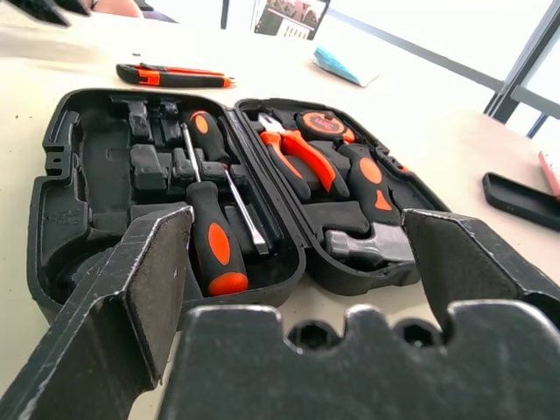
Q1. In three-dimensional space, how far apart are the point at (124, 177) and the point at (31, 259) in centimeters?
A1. about 10.1 centimetres

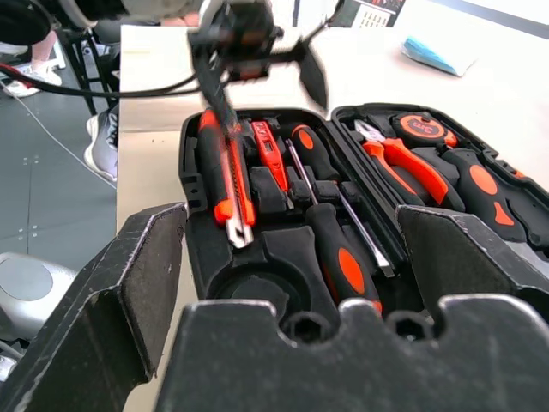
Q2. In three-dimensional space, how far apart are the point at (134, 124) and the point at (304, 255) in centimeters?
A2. about 25.4 centimetres

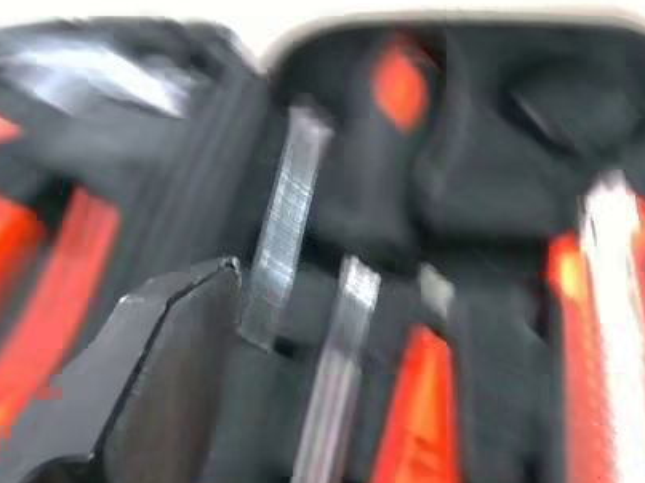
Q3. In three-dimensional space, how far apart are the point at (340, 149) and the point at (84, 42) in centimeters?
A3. about 12.0 centimetres

